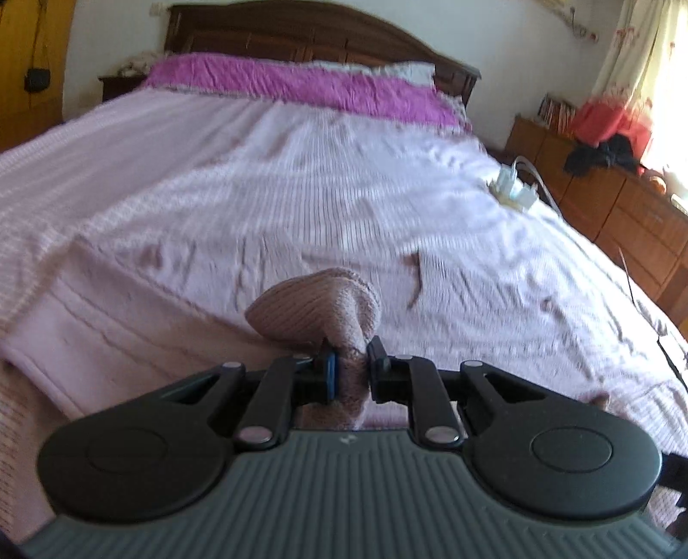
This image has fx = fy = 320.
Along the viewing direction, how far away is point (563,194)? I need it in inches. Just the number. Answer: 66.2
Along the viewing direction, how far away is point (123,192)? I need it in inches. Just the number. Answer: 13.5
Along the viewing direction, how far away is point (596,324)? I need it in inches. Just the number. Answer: 14.6
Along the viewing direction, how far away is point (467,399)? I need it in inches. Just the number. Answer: 3.3
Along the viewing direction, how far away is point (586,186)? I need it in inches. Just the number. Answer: 59.2
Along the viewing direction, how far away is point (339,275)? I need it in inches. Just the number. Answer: 6.2
